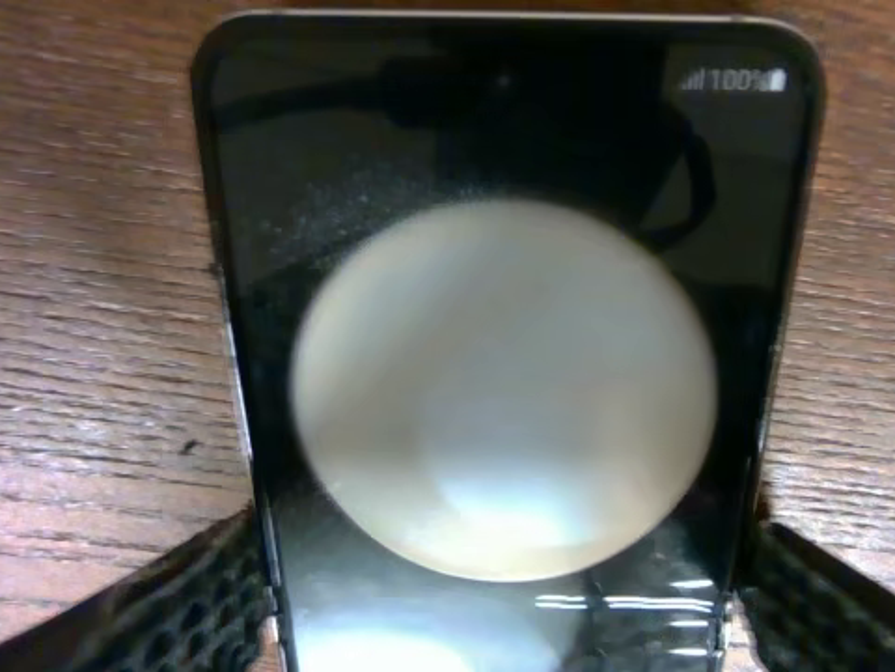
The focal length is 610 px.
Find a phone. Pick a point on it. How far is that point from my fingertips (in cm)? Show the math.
Where the fingertips would meet: at (515, 552), depth ≈ 9.5 cm
Phone: at (381, 114), depth ≈ 7.3 cm
Forward = object depth − fingertip depth = 7.3 − 9.5 = -2.2 cm
Right of the fingertips ≈ -1.6 cm
Down from the fingertips ≈ -6.1 cm
Straight-line distance = √(forward² + right² + down²) = √((-2.2)² + (-1.6)² + (-6.1)²) = 6.7 cm
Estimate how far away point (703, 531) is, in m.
0.093
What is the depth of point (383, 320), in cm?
8.1
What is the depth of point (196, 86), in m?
0.073
